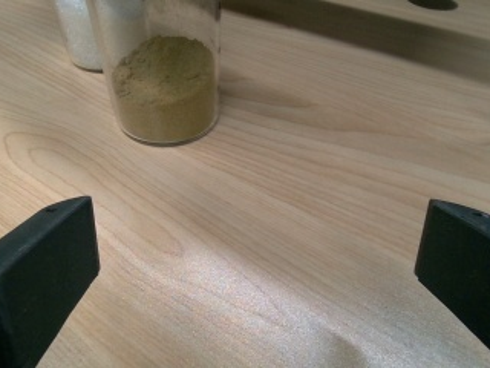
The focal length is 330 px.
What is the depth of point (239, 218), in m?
0.122
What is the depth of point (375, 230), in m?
0.121
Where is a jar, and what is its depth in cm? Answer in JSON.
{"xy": [158, 34], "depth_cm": 11.8}
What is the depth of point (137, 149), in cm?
14.7
